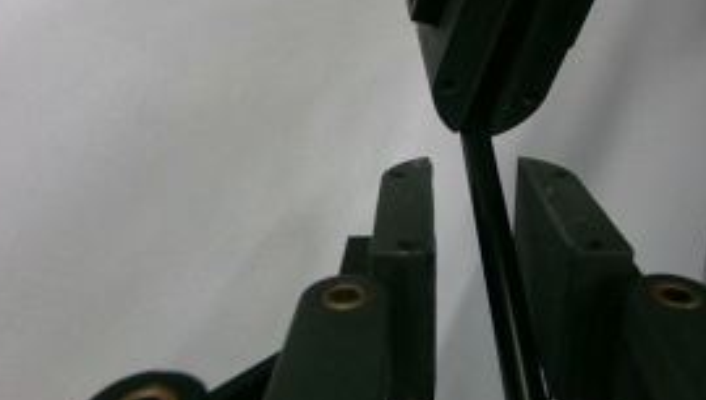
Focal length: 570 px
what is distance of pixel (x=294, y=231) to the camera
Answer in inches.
around 6.4 in
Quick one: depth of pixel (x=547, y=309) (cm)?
around 7.6 cm
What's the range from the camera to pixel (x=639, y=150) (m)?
around 0.189 m
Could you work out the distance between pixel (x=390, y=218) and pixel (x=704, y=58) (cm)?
around 21.0 cm
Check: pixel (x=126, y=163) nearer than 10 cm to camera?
no
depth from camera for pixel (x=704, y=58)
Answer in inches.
around 8.7 in
